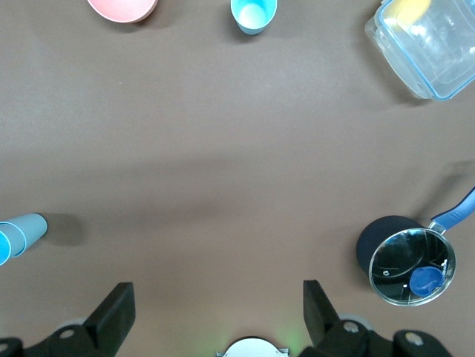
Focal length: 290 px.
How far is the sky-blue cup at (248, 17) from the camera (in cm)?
52.7
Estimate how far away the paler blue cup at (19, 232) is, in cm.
61.4
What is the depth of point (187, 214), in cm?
64.1
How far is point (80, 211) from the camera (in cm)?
64.5
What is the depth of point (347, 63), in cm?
56.0
